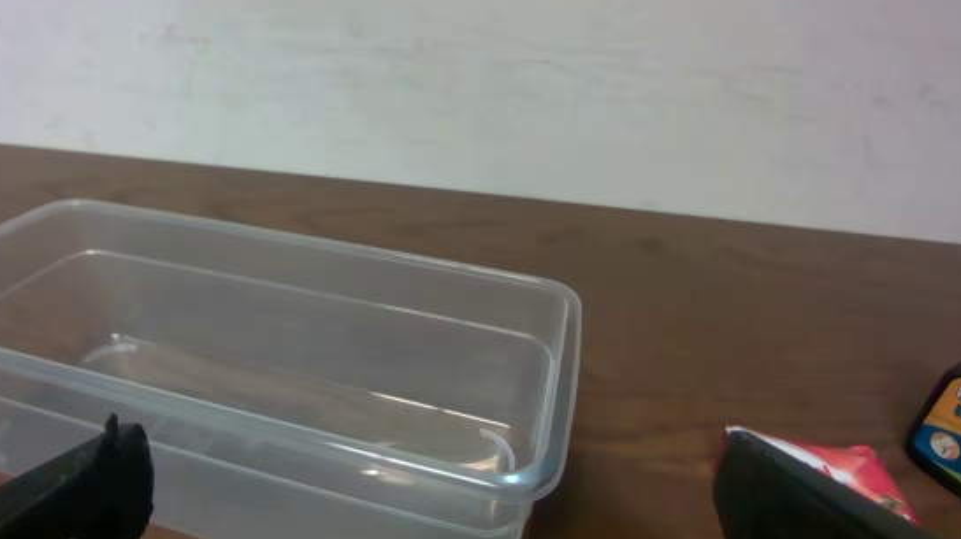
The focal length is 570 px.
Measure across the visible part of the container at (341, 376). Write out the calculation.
Real span ~ 15.8 cm
Opposite edges: (192, 534), (245, 226)
Span in pixels = sqrt((245 - 192)**2 + (534 - 226)**2) = 313 px
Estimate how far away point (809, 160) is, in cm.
53.5
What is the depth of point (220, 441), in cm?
21.0
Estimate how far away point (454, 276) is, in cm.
29.5
